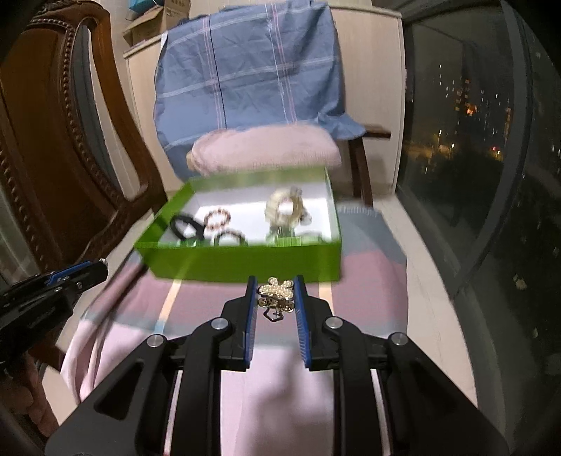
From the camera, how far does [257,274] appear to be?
0.253 meters

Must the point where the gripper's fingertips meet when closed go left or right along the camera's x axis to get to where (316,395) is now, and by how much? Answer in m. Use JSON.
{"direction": "right", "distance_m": 0.035}

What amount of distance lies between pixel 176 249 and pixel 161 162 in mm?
1247

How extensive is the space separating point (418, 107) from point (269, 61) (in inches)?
30.04

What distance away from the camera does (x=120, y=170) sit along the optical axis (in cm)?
101.7

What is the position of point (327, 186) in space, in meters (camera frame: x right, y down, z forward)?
(0.086, -0.072, 0.359)

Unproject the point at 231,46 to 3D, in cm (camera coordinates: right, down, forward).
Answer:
(-21.3, -85.8, 73.7)

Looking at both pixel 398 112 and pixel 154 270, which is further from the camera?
pixel 398 112

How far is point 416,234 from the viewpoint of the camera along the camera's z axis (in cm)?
90.5

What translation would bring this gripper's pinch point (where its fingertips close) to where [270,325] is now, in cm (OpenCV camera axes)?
(-0.9, 7.1, 9.2)

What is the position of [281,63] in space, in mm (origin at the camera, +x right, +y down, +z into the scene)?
(20, -764, 790)

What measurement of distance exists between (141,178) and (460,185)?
3.232 ft

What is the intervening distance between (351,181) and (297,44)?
31.49 inches

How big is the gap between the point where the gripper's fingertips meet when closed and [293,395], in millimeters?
121

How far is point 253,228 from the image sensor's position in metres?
0.365

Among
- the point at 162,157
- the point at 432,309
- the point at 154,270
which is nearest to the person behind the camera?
the point at 154,270

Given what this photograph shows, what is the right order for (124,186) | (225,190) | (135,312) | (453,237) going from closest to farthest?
(135,312)
(225,190)
(453,237)
(124,186)

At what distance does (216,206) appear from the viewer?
434 mm

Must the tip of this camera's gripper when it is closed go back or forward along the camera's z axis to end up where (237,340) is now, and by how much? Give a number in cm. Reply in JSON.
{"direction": "back", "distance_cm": 5.8}

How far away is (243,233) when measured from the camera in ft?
1.178

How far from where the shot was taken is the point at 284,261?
234 mm

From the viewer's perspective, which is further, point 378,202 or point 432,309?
point 378,202

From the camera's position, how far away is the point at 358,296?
0.232 meters

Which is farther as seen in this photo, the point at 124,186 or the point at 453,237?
the point at 124,186

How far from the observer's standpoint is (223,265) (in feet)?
0.819

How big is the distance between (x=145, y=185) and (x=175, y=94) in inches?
31.64

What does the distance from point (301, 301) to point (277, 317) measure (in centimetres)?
3.0
